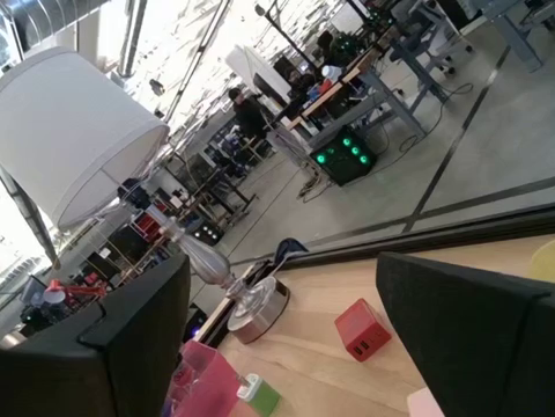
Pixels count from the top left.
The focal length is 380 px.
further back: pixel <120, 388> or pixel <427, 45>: pixel <427, 45>
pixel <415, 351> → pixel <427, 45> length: 3.80m
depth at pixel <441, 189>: 2.40m
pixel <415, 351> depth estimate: 0.09m
